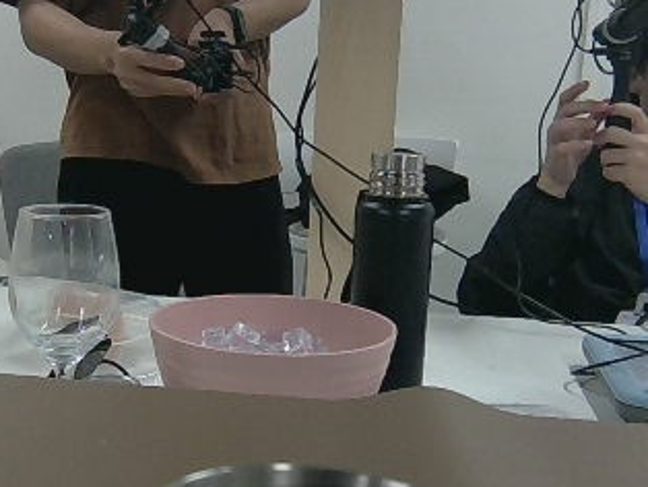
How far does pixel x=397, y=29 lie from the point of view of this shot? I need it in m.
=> 1.131 metres
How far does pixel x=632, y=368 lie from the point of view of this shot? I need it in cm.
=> 95.2 centimetres
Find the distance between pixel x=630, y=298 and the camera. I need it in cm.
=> 145.2 centimetres
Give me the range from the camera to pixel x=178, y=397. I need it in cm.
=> 54.7 centimetres
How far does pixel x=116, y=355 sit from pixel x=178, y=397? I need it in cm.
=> 36.4 centimetres
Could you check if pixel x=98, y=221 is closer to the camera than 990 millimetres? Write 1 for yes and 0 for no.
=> 1
